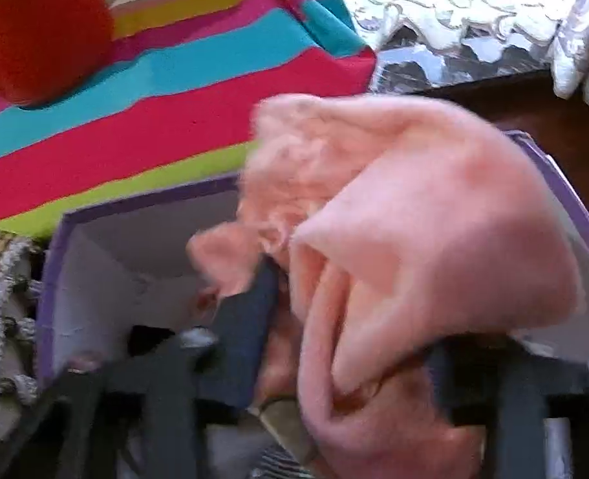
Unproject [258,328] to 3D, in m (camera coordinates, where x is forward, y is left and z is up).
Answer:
(0.091, 0.008, -0.021)

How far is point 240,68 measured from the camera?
0.276m

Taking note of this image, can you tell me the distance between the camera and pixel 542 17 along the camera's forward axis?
0.864 metres

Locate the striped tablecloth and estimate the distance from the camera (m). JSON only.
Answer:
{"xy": [134, 118], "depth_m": 0.264}

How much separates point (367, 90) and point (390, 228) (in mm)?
211

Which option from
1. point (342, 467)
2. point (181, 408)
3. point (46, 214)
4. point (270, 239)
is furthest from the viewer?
point (46, 214)

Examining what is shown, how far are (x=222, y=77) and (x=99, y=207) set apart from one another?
0.132 meters

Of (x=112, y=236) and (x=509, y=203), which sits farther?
(x=112, y=236)

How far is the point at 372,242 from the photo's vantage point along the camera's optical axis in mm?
84

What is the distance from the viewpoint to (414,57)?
101.0cm

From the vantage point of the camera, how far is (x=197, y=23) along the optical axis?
0.313 metres

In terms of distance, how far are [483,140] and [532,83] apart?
4.162ft

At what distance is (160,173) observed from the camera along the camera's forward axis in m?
0.240

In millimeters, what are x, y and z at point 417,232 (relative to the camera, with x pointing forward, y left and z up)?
(78, -25, 1)

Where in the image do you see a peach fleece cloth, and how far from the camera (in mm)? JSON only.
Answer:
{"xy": [425, 209], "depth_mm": 79}

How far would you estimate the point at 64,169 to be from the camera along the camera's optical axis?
250 mm

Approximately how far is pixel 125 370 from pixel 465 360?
0.239 ft

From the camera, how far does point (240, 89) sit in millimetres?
266

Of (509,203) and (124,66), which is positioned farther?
(124,66)
